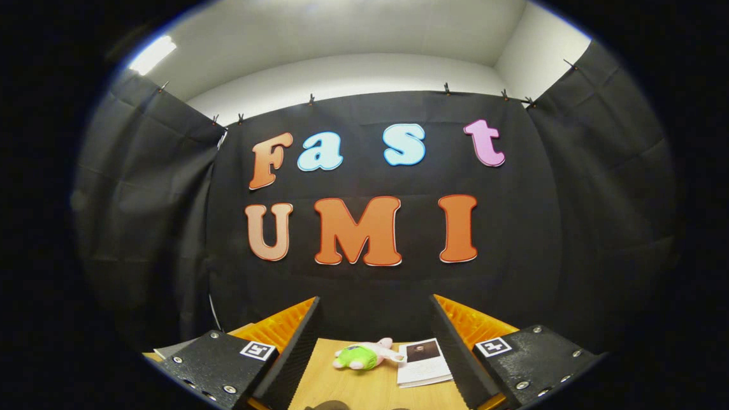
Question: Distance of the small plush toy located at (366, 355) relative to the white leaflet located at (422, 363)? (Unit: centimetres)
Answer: ~17 cm

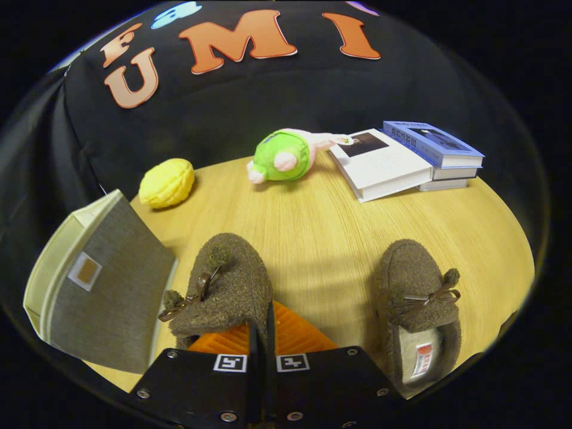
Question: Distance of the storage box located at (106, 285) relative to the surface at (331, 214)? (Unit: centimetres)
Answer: ~34 cm

